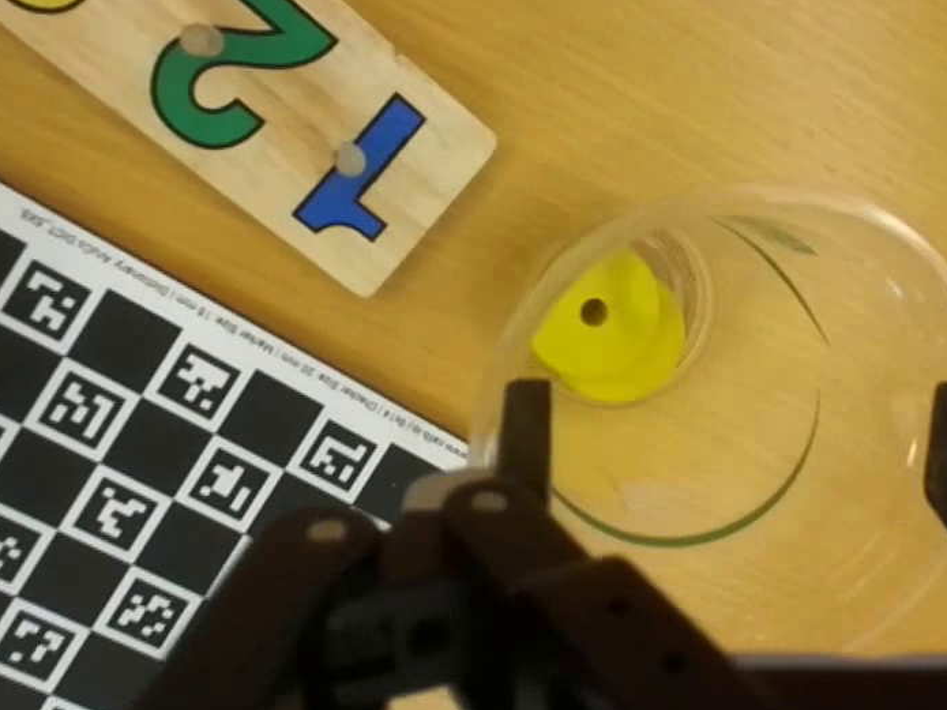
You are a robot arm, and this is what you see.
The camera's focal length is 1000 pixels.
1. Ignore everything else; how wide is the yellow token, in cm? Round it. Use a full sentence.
To fit around the yellow token, the fingers should spread 4 centimeters.
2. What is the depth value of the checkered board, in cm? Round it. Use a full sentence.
In this image, the depth of the checkered board is roughly 24 centimeters.
